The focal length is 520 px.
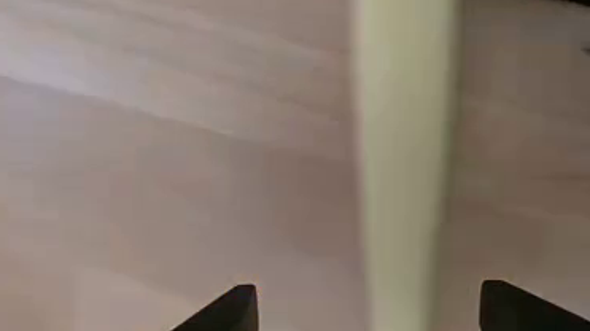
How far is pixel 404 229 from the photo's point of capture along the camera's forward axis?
0.116 metres

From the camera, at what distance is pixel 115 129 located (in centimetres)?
13.2

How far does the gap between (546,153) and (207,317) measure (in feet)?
0.263

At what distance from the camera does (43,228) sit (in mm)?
145

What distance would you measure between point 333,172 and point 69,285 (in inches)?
3.34

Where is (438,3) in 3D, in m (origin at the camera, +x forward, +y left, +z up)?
(0.101, -0.028, 0.031)

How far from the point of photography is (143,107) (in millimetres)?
129

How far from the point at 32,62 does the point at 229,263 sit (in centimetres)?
7.0

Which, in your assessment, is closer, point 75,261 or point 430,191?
point 430,191

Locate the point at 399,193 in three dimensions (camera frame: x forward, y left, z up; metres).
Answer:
(0.113, -0.023, -0.006)

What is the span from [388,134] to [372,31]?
0.021 metres

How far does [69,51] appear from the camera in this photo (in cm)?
13.0

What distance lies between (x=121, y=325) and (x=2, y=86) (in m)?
0.072

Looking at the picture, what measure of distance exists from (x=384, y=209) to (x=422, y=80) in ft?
0.097

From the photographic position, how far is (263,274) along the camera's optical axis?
0.133 m

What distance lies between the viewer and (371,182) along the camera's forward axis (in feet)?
0.373

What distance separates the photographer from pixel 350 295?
129 mm

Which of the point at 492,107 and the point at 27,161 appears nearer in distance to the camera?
the point at 492,107

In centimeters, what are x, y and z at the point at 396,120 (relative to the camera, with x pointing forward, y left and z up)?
(10.9, -2.1, 0.9)

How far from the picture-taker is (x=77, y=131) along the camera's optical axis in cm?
13.5
